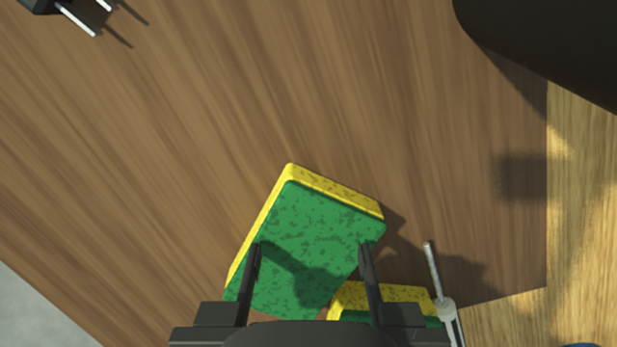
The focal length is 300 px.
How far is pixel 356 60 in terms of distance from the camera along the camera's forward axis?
0.137 m

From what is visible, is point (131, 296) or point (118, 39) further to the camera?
point (131, 296)

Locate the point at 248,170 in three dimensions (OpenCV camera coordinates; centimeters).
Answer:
(-3.3, -0.2, 16.3)

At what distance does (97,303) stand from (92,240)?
2.28 inches

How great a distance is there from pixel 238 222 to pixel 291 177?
5.4 centimetres

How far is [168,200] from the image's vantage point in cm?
17.0

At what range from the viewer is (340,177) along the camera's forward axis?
0.546 ft

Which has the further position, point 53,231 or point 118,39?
point 53,231

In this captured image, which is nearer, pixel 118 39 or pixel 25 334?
pixel 118 39

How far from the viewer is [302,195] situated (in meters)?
0.142

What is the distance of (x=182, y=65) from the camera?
136 mm

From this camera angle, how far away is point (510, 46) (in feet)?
0.310

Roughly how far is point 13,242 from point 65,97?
0.108 m

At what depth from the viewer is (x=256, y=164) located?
161 millimetres

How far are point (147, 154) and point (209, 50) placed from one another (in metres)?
0.064

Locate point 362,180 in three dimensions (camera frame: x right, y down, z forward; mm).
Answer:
(30, 4, 168)

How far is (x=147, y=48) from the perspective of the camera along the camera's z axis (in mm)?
133
